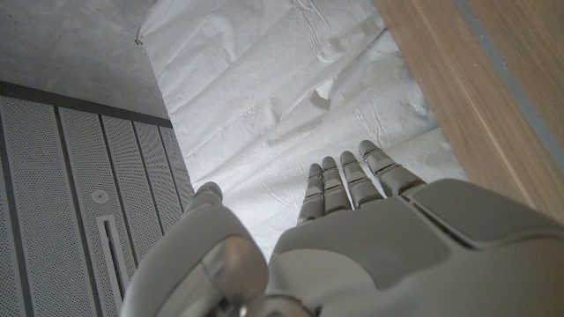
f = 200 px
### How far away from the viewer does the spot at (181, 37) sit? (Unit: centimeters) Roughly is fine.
approx. 86 centimeters

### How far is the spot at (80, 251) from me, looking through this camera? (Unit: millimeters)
approx. 968 millimeters

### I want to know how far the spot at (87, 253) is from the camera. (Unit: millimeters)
approx. 989 millimeters

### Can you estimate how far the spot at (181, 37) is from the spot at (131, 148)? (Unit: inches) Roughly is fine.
approx. 35 inches

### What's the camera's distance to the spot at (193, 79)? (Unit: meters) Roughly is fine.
approx. 0.84 meters

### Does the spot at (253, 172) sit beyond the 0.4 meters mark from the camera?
yes

